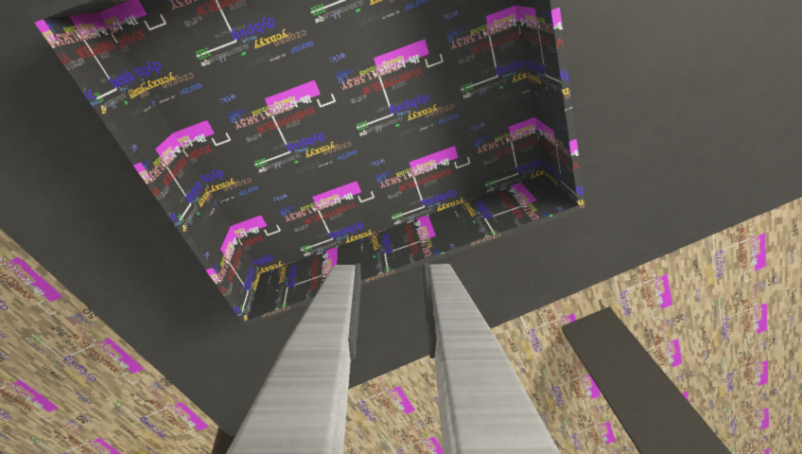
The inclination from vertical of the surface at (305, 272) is 0 degrees.
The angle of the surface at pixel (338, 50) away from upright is 90 degrees.
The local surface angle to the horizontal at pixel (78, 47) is 90 degrees.
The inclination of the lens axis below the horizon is 60 degrees.
